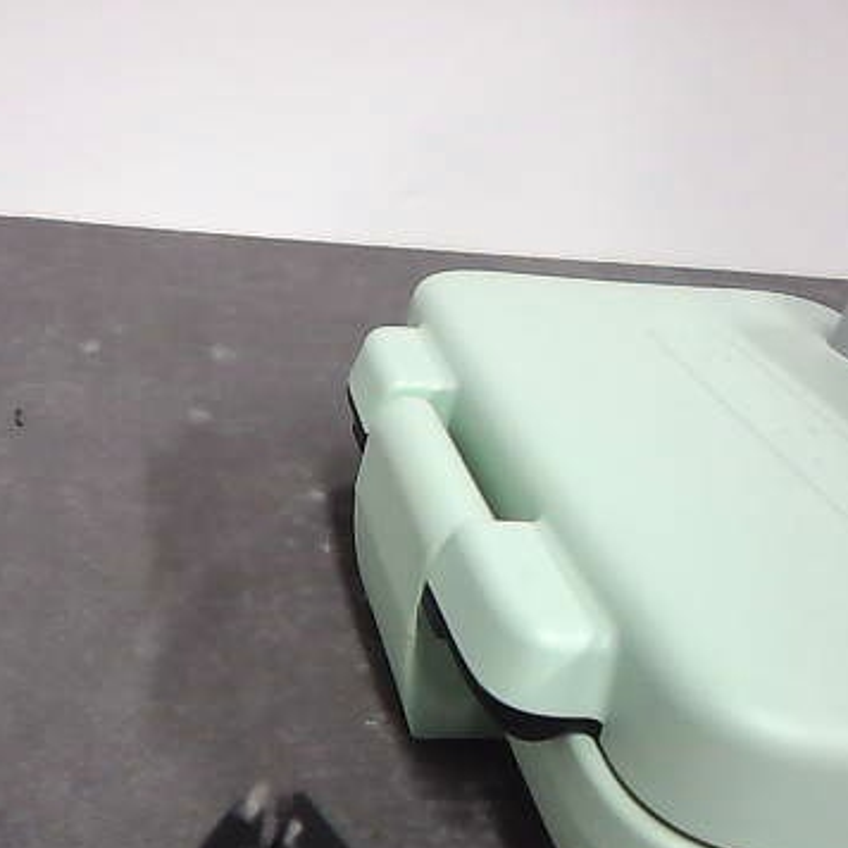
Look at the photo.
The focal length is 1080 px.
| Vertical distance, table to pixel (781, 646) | 87 millimetres |
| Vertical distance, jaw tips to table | 115 millimetres |
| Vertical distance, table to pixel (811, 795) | 73 millimetres |
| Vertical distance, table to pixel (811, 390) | 87 millimetres |
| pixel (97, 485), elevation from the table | 0 millimetres |
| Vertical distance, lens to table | 208 millimetres |
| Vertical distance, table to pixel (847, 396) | 87 millimetres |
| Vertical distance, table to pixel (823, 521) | 87 millimetres |
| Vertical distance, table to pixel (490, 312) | 87 millimetres |
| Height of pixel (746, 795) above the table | 69 millimetres |
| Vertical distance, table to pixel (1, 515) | 0 millimetres |
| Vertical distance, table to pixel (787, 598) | 87 millimetres |
